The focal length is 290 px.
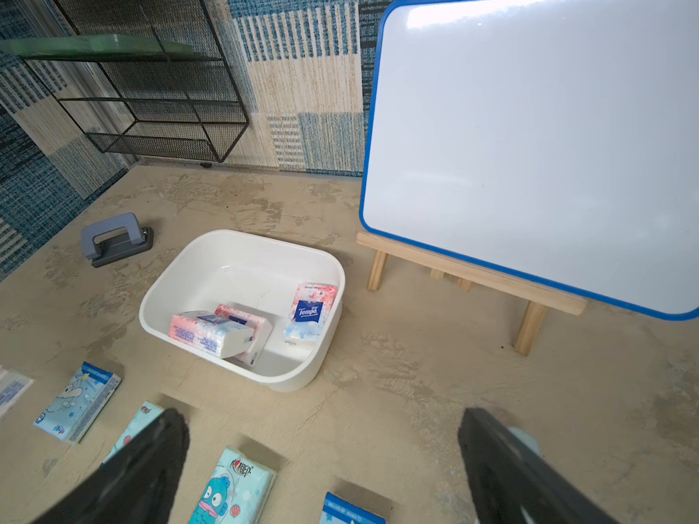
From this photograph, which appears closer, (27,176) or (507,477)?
(507,477)

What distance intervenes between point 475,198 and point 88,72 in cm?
83.8

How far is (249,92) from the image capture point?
552mm

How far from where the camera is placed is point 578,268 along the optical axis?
0.282m

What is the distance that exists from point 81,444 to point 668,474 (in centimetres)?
58.1

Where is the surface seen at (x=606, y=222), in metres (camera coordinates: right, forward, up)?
(0.208, 0.261, 0.031)

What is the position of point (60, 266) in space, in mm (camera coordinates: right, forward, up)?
(-547, 505, -8)

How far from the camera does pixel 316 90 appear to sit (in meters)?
0.517

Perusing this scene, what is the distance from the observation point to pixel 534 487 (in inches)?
2.68

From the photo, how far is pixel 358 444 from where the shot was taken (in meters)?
0.301

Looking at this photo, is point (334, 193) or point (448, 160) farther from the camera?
point (334, 193)

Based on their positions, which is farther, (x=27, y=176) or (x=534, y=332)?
(x=27, y=176)

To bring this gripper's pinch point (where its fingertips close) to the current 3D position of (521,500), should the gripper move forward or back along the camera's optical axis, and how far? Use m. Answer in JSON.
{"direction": "back", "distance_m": 0.023}

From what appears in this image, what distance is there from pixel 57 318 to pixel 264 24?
55.6 cm

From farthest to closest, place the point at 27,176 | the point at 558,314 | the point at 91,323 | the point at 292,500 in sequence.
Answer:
the point at 27,176, the point at 91,323, the point at 558,314, the point at 292,500

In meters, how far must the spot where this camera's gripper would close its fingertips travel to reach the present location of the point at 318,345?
0.209

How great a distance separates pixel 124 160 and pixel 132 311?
0.540 m

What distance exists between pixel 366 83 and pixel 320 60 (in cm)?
8.3

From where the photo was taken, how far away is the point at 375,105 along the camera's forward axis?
0.308 m

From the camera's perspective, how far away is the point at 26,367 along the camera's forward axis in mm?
380

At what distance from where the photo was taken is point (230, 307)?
0.412m

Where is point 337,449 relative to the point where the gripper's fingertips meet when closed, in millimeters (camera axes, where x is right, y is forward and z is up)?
(-5, 205, -127)

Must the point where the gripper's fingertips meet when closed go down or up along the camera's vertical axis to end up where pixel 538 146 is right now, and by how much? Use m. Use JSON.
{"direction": "up", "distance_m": 0.140}

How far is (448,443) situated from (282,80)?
56.4 cm

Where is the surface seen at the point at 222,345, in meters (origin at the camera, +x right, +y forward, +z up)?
(-0.132, 0.293, -0.080)

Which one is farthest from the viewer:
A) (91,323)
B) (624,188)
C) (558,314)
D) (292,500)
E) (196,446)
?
(91,323)

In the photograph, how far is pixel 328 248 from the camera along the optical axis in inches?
18.62
